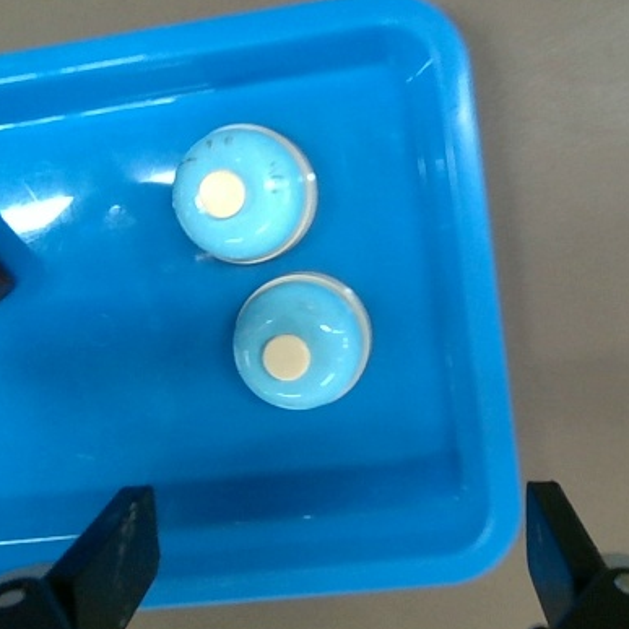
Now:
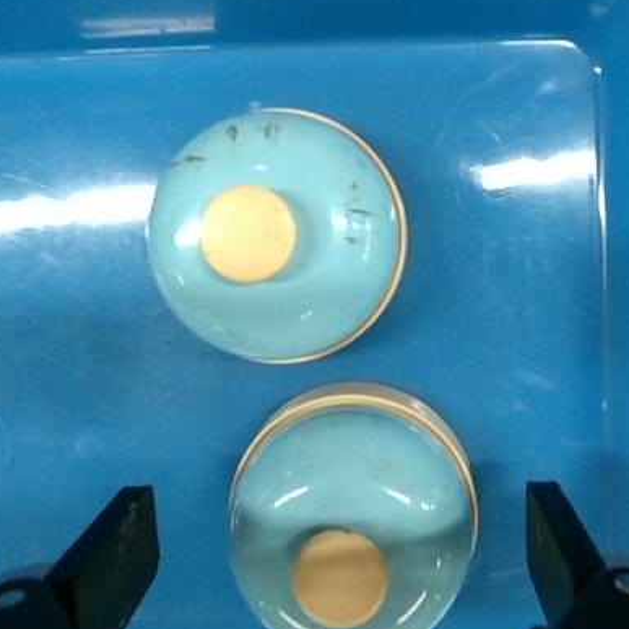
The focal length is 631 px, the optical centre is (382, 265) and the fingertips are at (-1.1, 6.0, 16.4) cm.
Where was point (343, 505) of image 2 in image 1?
[286, 324]
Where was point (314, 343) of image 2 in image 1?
[265, 247]
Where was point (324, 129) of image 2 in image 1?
[257, 135]
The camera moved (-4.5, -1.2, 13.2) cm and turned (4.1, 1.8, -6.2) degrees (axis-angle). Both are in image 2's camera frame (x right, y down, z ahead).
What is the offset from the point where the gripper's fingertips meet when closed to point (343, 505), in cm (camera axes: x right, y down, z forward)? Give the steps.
Same point in image 1: (286, 324)
Lens distortion: small
With the camera's turn undone = (286, 324) rotated by (-4.1, -1.8, 6.2) degrees = (256, 358)
Parallax in y = 358 - 505 = -147 px
Pixels from centre = 358 - 265 = 93 px
Depth = (focal length * move down - pixels from centre * move ahead) / parallax = (631 * (-1.2) - 93 * 13.2) / (-147) = (-757.2 - 1227.6) / (-147) = -1984.8 / (-147) = 13.5 cm
Right of the camera = (x - centre x) * depth / focal length = (343 - 382) * 13.5 / 631 = -0.8 cm
Down from the camera = (y - centre y) * depth / focal length = (505 - 265) * 13.5 / 631 = 5.1 cm
Offset = (right, down, depth) - fingertips = (-0.8, 5.1, 13.5) - (-1.1, 6.0, 16.4) = (0.3, -0.9, -2.9) cm
Between the fingers? maybe
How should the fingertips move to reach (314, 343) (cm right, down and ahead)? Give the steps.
Same point in image 1: (265, 247)
Lens distortion: small
With the camera's turn undone = (265, 247) rotated by (-4.1, -1.8, 6.2) degrees = (245, 278)
Parallax in x = 245 - 314 = -69 px
Pixels from centre = 245 - 382 = -137 px
Depth = (focal length * move right - pixels from centre * move ahead) / parallax = (631 * (-4.5) - (-137) * 13.2) / (-69) = (-2839.5 - (-1808.4)) / (-69) = -1031.1 / (-69) = 14.9 cm
Right of the camera = (x - centre x) * depth / focal length = (314 - 382) * 14.9 / 631 = -1.6 cm
Down from the camera = (y - centre y) * depth / focal length = (343 - 265) * 14.9 / 631 = 1.8 cm
Offset = (right, down, depth) - fingertips = (-1.6, 1.8, 14.9) - (-1.1, 6.0, 16.4) = (-0.5, -4.2, -1.5) cm
Between the fingers? no
